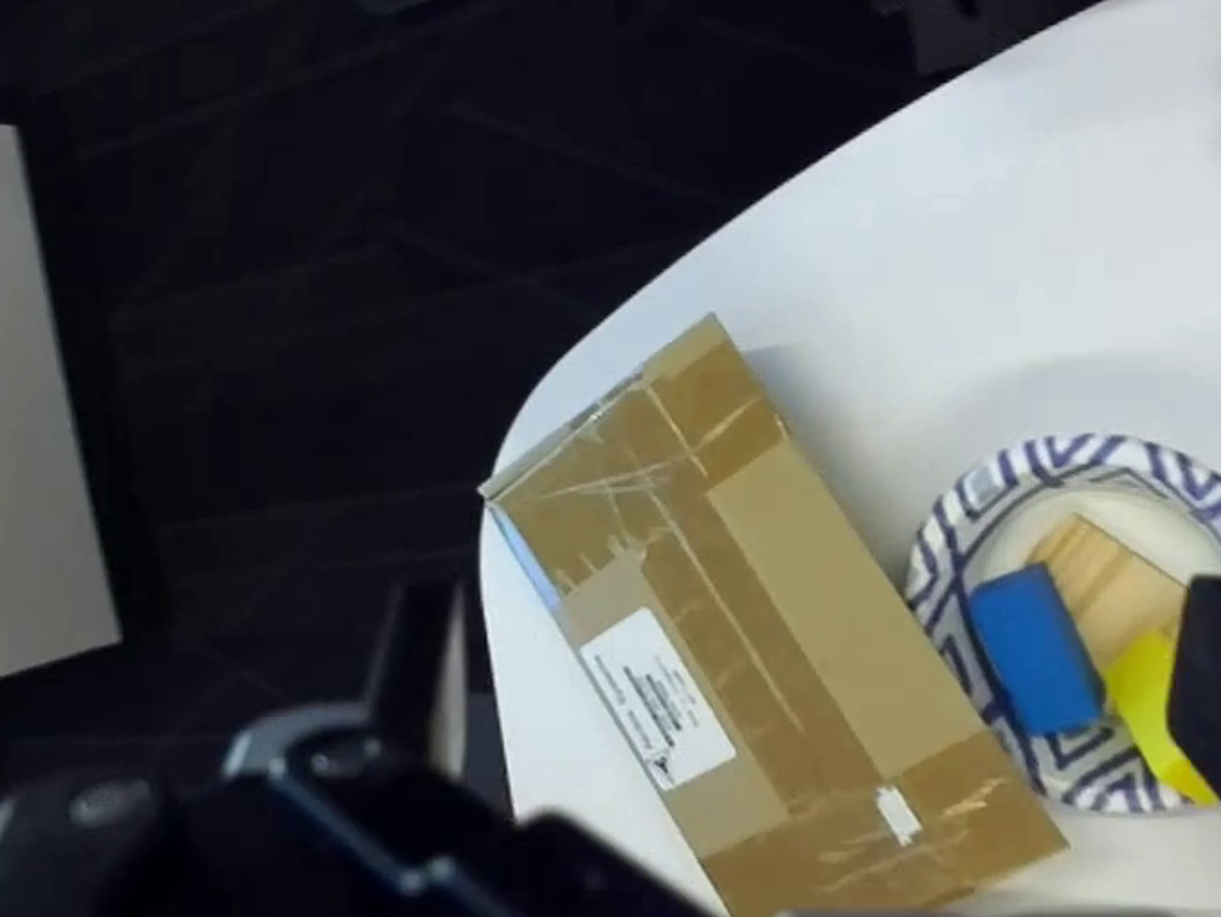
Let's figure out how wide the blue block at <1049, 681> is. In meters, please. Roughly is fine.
roughly 0.03 m
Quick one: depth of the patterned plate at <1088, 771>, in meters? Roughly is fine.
Maybe 0.54 m.
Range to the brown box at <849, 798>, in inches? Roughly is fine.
The brown box at <849, 798> sits about 21 in away.
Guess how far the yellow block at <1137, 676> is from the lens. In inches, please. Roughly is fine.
Roughly 21 in.
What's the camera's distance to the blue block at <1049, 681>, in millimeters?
About 531 mm.
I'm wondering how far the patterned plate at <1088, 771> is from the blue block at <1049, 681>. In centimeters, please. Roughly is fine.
I'd say 4 cm.
